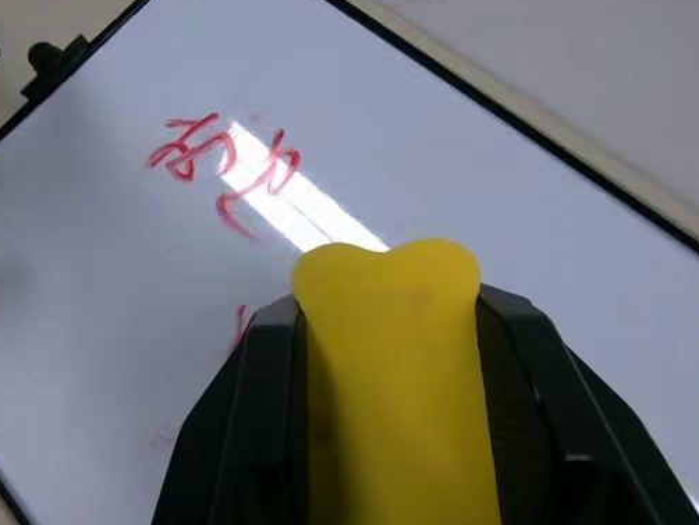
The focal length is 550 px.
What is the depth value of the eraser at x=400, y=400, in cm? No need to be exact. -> Looks like 9 cm.
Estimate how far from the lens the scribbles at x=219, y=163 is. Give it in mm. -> Depth: 188 mm.
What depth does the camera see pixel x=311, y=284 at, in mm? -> The depth is 96 mm.
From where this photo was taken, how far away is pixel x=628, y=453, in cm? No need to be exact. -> Somewhere near 6 cm.
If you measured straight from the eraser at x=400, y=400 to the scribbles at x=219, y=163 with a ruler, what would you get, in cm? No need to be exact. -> approx 13 cm
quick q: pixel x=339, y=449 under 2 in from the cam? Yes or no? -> no
